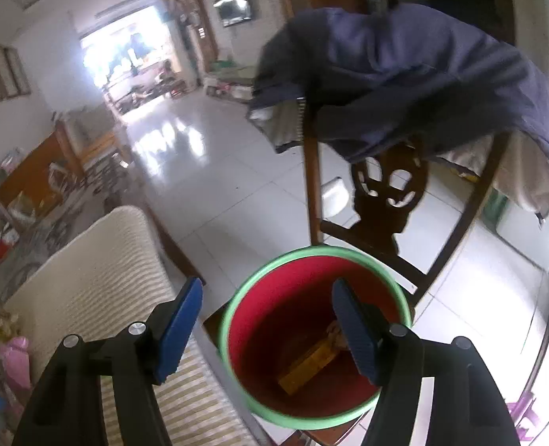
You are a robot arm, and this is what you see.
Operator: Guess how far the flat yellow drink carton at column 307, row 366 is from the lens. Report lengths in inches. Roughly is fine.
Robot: 15 in.
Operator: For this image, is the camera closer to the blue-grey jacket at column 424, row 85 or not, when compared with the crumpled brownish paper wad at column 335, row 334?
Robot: Yes.
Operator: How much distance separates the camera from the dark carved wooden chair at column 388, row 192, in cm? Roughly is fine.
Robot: 43 cm.
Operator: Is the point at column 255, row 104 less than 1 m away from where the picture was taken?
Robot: Yes.
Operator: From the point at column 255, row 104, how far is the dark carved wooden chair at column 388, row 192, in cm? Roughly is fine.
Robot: 34 cm.
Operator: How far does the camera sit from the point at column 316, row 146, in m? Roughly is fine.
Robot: 0.50 m.
